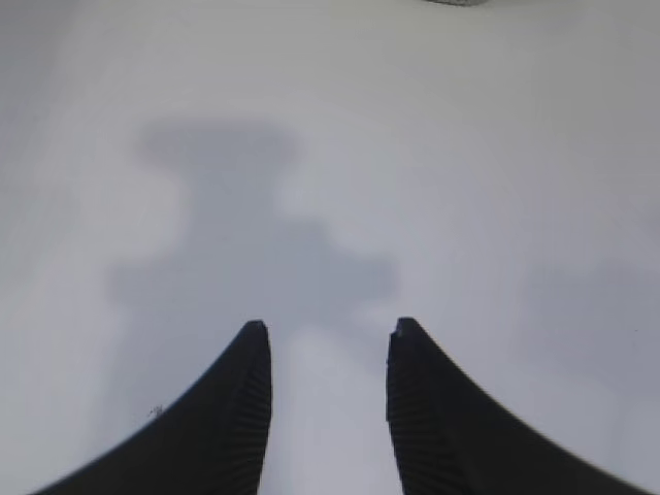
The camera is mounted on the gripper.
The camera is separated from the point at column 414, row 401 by nine centimetres.
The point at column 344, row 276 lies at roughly thirty centimetres from the camera.
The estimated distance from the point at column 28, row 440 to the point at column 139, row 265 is eleven centimetres.
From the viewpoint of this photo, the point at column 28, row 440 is twenty-seven centimetres away.
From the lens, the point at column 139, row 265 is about thirty centimetres away.
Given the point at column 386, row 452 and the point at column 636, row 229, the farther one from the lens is the point at column 636, row 229.
